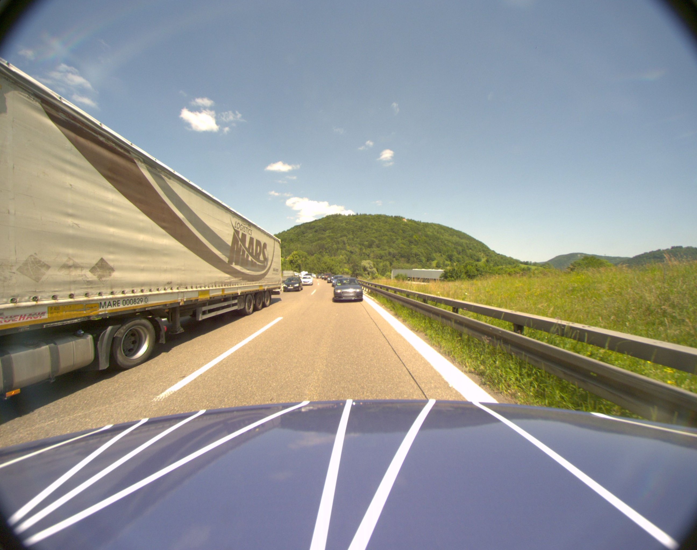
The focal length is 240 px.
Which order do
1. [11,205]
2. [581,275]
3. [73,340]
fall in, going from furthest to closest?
1. [581,275]
2. [73,340]
3. [11,205]

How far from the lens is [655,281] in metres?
8.51

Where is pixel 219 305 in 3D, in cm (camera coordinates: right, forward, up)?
(-472, 884, -99)

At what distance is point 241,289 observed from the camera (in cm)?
915

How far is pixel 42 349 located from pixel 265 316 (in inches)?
284

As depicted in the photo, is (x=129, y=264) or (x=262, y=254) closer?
(x=129, y=264)

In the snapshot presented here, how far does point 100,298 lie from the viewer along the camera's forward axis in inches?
150

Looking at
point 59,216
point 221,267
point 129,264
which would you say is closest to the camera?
point 59,216

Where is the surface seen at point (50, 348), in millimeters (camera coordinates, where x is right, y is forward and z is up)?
(-4097, 3347, -971)

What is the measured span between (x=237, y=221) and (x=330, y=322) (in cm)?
506

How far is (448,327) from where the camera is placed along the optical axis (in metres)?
5.48

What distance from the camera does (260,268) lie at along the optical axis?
11.5 m

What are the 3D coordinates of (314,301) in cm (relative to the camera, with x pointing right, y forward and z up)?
(-231, 1600, -153)

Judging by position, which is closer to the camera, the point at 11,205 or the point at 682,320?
the point at 11,205

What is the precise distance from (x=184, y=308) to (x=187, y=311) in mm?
655

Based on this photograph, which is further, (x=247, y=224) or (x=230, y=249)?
(x=247, y=224)

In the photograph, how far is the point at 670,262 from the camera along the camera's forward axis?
8399mm

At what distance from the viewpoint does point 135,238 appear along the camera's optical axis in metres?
4.51

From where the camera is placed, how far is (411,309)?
26.4ft

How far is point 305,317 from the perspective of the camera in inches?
387

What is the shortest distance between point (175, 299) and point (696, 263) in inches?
616

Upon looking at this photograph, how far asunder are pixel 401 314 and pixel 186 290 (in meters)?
6.48

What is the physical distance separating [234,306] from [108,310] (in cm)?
486
